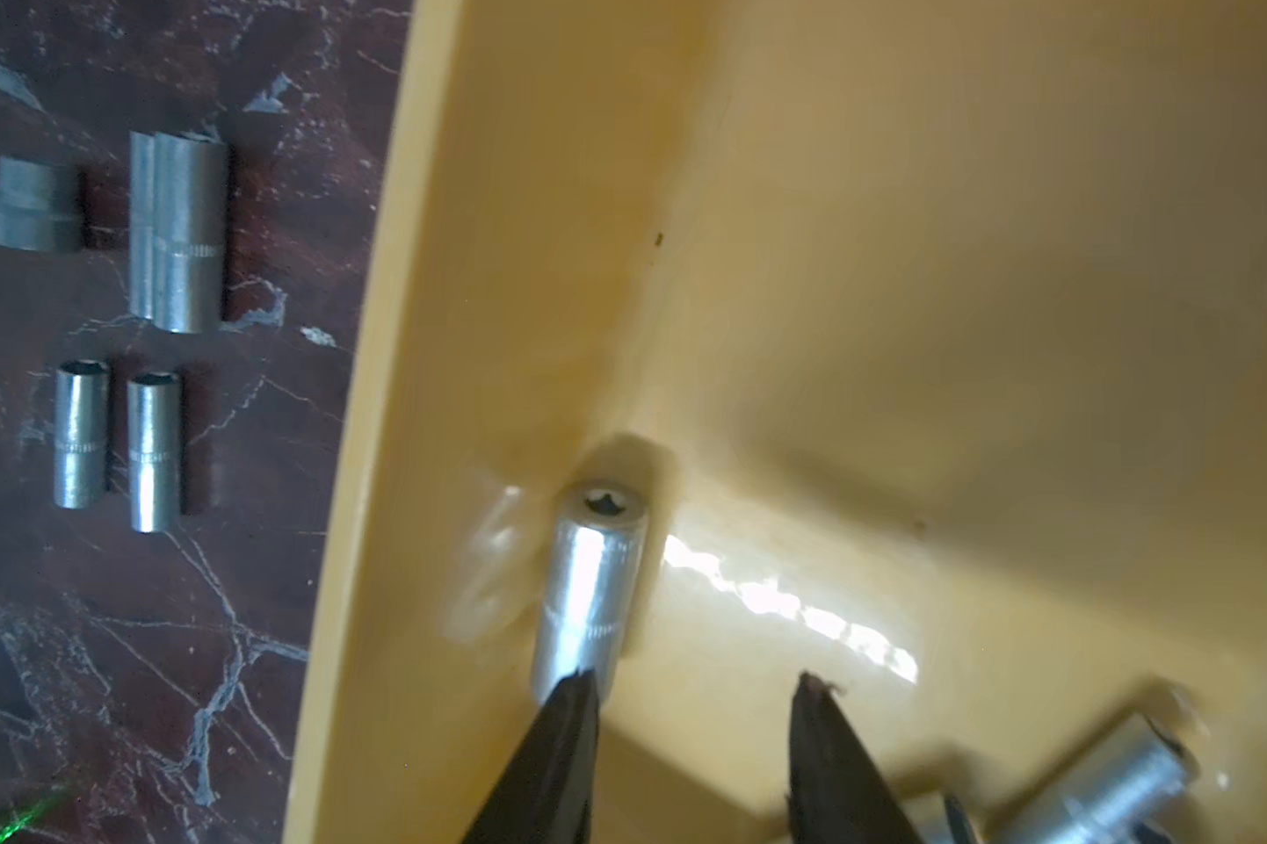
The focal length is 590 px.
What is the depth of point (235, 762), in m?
0.208
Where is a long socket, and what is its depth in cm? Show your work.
Position in the image: (151, 389)
Opposite edges: (154, 371), (154, 531)
Size in pixels = 531 - 371 = 160 px
True size ≈ 4.7 cm
Depth = focal length × true size / size in pixels = 590 × 4.7 / 160 = 17.3 cm
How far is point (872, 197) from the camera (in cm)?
11.2
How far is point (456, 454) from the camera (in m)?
0.093
